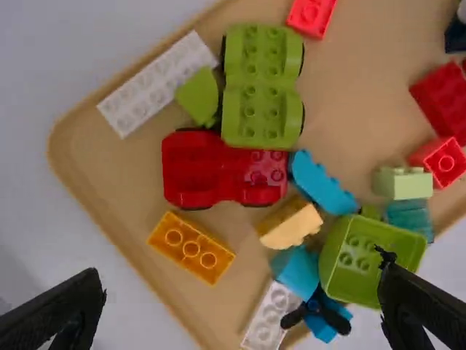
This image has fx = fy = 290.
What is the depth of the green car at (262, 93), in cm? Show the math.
Real size ≈ 9.3 cm
Edge pixels: (261, 148), (265, 25)
Apparent size = √((265 - 261)² + (148 - 25)²) = 123 px
Depth = focal length × real size / apparent size = 290 × 9.3 / 123 = 21.9 cm
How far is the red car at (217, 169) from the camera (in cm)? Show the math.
Real size ≈ 9.5 cm
Edge pixels: (162, 169), (287, 169)
Apparent size = 287 - 162 = 125 px
Depth = focal length × real size / apparent size = 290 × 9.5 / 125 = 22.0 cm
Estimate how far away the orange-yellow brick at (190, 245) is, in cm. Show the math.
Real size ≈ 6.4 cm
Edge pixels: (158, 224), (226, 269)
Apparent size = √((226 - 158)² + (269 - 224)²) = 82 px
Depth = focal length × real size / apparent size = 290 × 6.4 / 82 = 22.6 cm
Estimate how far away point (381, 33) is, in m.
0.239
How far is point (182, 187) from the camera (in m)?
0.213
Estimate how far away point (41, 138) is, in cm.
23.0
